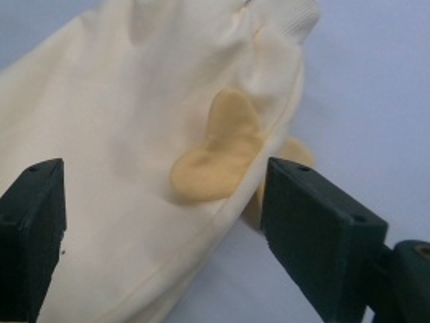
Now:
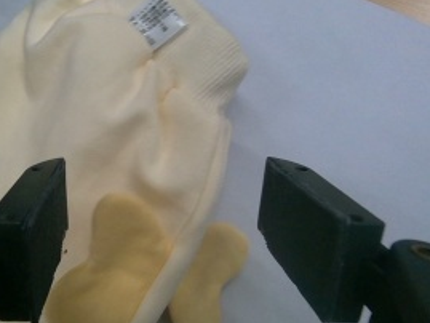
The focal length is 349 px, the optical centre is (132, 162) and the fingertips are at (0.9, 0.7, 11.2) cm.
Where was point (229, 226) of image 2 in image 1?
[301, 143]
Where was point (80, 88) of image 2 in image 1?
[191, 25]
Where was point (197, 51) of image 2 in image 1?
[280, 2]
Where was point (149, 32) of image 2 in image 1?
out of view
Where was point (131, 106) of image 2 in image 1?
[232, 36]
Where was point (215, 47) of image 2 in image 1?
out of view
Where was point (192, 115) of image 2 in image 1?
[279, 44]
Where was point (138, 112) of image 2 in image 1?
[237, 41]
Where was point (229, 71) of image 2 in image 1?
[306, 16]
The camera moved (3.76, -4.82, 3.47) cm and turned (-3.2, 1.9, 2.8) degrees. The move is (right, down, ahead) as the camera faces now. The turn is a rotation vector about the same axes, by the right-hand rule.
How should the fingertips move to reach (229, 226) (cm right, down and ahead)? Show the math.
In image 1: (301, 143)
Lens distortion: small
Without the rotation = (301, 143) rotated by (3.2, -1.9, -2.8) degrees = (286, 116)
Shift in y = 116 - 226 = -110 px
Pixels from centre = 116 - 162 = -46 px
Depth = (focal length · move down - pixels from centre · move ahead) / shift = (349 · (-4.82) - (-46) · 3.47) / (-110) = (-1682.18 - (-159.62)) / (-110) = -1522.56 / (-110) = 13.8 cm
Right of the camera = (x - centre x) · depth / focal length = (229 - 132) · 13.8 / 349 = 3.8 cm
Down from the camera = (y - centre y) · depth / focal length = (226 - 162) · 13.8 / 349 = 2.5 cm
Offset = (right, down, depth) - fingertips = (3.8, 2.5, 13.8) - (0.9, 0.7, 11.2) = (2.9, 1.8, 2.6) cm
Between the fingers? no
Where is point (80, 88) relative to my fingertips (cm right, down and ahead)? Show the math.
In image 1: (191, 25)
Lens distortion: small
Without the rotation = (191, 25) rotated by (3.2, -1.9, -2.8) degrees = (173, 0)
Shift in x = 173 - 80 = 93 px
Pixels from centre = 173 - 132 = 41 px
Depth = (focal length · move right - pixels from centre · move ahead) / shift = (349 · 3.76 - 41 · 3.47) / 93 = (1312.24 - 142.27) / 93 = 1169.97 / 93 = 12.6 cm
Right of the camera = (x - centre x) · depth / focal length = (80 - 132) · 12.6 / 349 = -1.9 cm
Down from the camera = (y - centre y) · depth / focal length = (88 - 162) · 12.6 / 349 = -2.7 cm
Offset = (right, down, depth) - fingertips = (-1.9, -2.7, 12.6) - (0.9, 0.7, 11.2) = (-2.8, -3.4, 1.4) cm
Between the fingers? no
